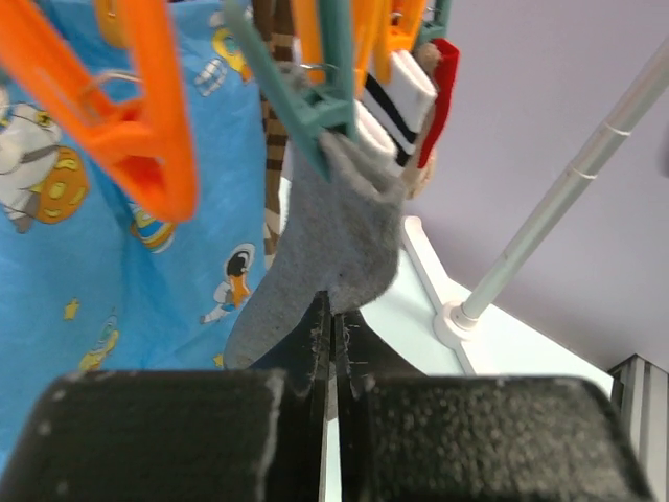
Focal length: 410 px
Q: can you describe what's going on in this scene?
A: a dark gripper is reaching up toward a grey piece of fabric, maybe a sock, held by a green clip. other small fabric items hang from orange clips nearby, and a blue cloth with cartoon prints hangs on the left. a pale pole stands on the right in front of a plain greyish wall.
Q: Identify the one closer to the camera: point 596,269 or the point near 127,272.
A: The point near 127,272.
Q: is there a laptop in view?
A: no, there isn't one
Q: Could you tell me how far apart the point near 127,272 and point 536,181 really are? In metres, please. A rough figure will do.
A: 0.45 metres.
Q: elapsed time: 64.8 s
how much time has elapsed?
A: 64.8 seconds have elapsed.
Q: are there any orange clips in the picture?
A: yes, there are
